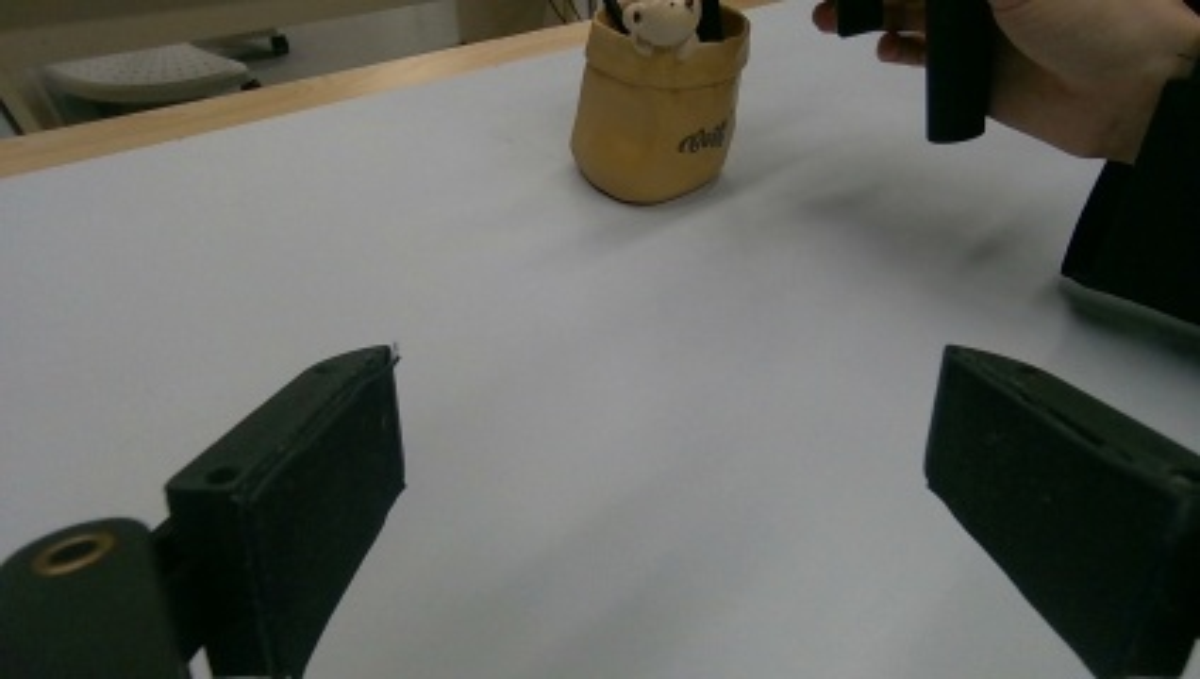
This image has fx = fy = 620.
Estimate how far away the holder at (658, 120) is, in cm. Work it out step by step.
Actual span ≈ 7.6 cm
Opposite edges: (581, 89), (735, 114)
Apparent span = √((735 - 581)² + (114 - 89)²) = 156 px
Depth = focal length · actual span / apparent span = 620 · 7.6 / 156 = 30.2 cm
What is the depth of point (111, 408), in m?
0.206
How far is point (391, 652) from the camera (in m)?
0.157
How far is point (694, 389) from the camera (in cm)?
22.7
